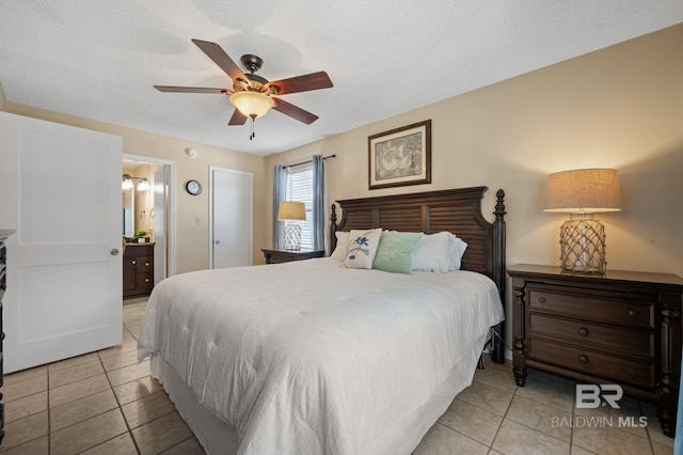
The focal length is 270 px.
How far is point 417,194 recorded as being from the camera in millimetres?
2959

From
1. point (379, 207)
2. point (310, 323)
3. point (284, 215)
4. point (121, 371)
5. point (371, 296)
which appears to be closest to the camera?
point (310, 323)

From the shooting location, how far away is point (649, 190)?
6.24 ft

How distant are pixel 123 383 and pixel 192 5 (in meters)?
2.66

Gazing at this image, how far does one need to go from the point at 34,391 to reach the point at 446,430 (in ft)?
9.38

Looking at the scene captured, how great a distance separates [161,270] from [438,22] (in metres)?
4.67

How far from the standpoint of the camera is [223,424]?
1.25m

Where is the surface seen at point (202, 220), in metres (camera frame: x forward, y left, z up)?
(4.38, 2.22, 0.11)

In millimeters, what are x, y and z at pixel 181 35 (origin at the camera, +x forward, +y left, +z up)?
(1902, 1105, 1327)

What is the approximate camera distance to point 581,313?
1.78 metres

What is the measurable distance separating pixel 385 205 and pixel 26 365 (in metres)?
3.59

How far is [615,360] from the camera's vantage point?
1.67 m

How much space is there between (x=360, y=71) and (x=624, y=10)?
1.72m

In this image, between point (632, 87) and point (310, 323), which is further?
point (632, 87)

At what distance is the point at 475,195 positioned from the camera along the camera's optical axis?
8.54 ft

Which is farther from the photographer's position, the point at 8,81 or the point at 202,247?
the point at 202,247

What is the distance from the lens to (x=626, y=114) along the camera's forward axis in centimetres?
199

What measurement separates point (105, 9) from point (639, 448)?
3923 mm

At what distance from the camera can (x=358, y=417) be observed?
93cm

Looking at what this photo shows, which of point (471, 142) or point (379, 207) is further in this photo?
point (379, 207)

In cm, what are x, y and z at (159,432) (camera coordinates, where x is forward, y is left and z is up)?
(158, 104, -117)

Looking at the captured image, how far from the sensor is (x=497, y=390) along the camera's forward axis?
6.50 feet

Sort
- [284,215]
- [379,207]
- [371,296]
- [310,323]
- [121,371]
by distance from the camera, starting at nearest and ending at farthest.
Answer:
[310,323]
[371,296]
[121,371]
[379,207]
[284,215]
